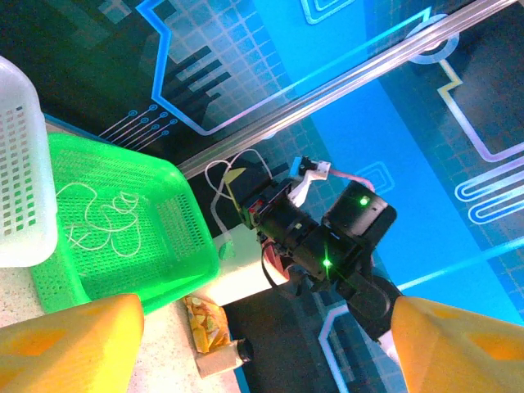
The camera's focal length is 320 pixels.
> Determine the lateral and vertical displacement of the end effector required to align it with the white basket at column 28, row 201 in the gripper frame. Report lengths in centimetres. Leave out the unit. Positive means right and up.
[-26, -9]
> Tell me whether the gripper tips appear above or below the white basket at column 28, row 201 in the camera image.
below
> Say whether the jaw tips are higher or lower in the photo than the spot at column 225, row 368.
higher
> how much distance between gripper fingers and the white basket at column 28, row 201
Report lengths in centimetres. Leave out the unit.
36
